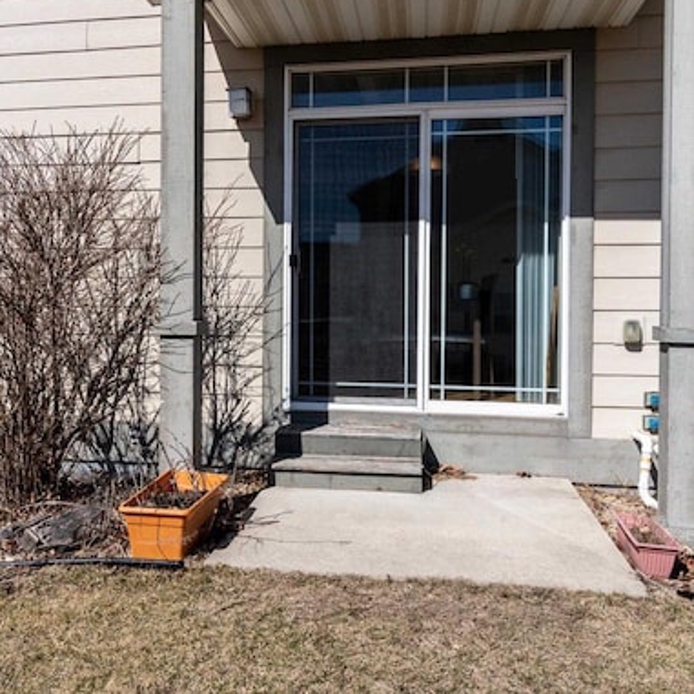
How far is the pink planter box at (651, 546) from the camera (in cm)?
295.0
